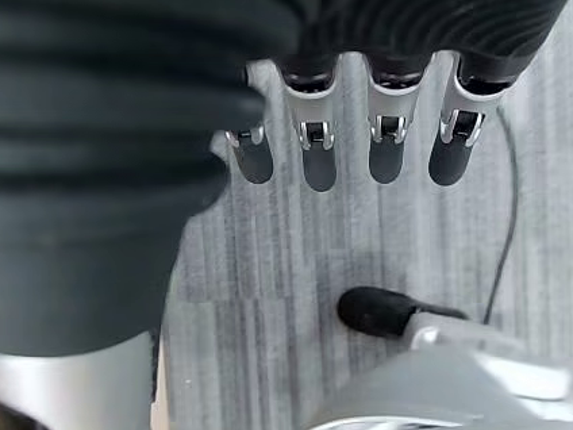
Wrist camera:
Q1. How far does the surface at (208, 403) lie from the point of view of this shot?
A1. 62.3 cm

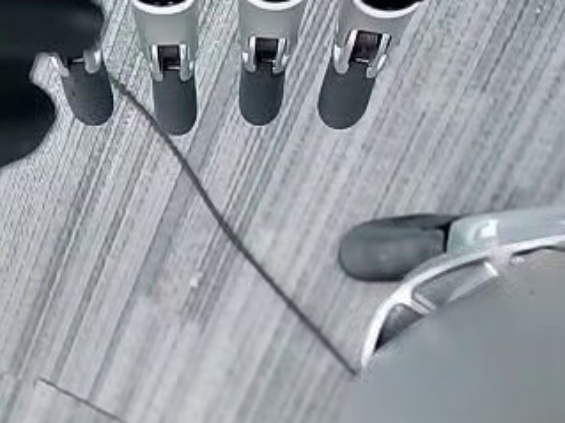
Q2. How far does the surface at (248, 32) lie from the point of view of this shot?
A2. 17.1 cm

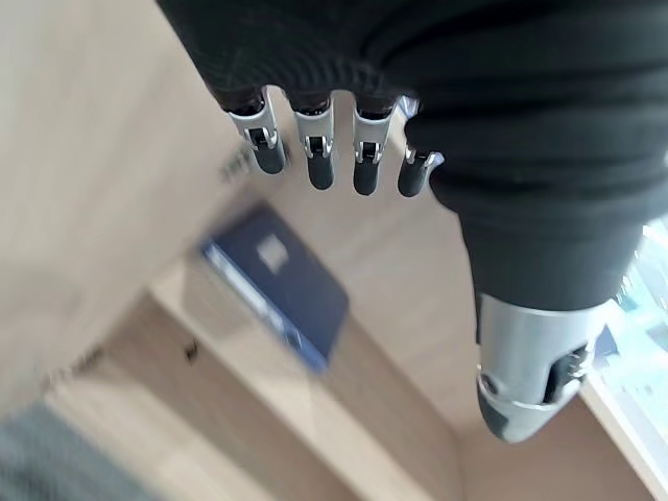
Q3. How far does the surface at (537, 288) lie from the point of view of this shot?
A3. 6.3 cm

